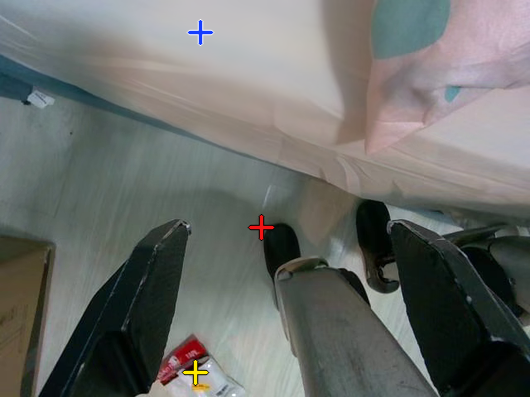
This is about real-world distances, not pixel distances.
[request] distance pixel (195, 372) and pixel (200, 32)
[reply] Roughly 64.5 cm in a straight line.
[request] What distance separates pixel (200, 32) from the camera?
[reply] 24.8 cm.
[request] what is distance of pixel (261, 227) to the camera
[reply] Roughly 67.9 cm.
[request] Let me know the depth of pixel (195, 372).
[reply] I'd say 67.4 cm.
